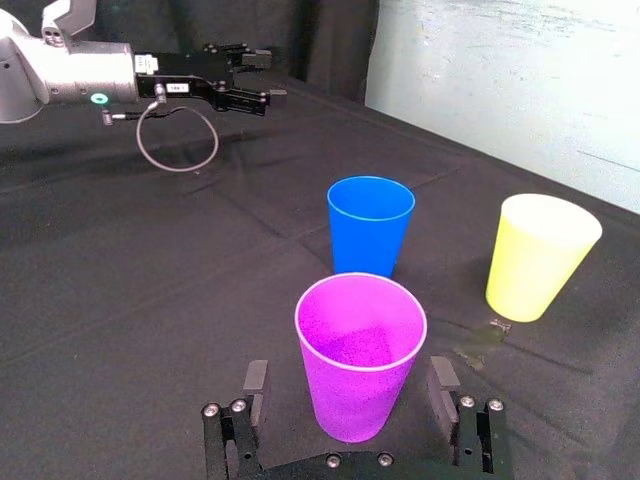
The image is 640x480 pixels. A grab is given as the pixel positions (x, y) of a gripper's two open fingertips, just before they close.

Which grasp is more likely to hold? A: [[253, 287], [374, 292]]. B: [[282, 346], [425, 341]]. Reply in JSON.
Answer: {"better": "B", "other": "slips"}

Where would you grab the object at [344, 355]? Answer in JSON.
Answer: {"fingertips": [[276, 341], [437, 365]]}

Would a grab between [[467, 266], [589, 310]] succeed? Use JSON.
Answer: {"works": false, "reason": "slips"}

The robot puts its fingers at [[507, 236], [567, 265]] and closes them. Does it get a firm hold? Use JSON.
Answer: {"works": false, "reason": "too_narrow"}

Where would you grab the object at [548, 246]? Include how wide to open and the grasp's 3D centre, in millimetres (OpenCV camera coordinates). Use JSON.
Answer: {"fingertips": [[478, 229], [599, 272]], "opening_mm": 84, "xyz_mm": [155, 2, 286]}

